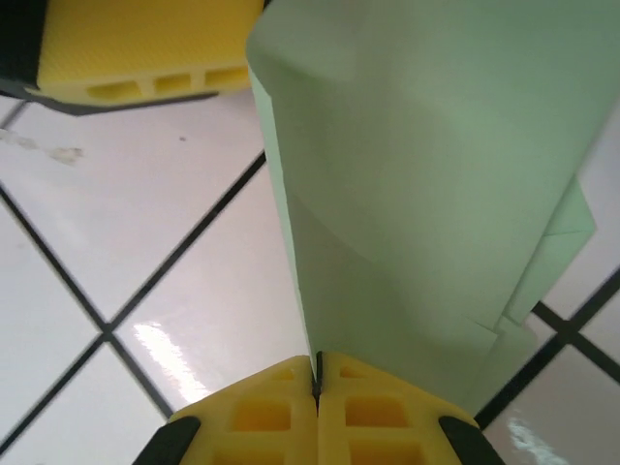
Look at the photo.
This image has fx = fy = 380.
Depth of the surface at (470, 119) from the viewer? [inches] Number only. 4.3
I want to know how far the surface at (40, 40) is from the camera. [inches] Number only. 2.6
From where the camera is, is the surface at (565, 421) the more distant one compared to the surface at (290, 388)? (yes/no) yes
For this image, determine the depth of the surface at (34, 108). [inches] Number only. 6.1
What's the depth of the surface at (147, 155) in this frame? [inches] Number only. 5.5
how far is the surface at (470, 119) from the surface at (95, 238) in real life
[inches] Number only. 5.2
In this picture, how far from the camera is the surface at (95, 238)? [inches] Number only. 5.5
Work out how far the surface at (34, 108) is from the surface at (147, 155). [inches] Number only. 2.4
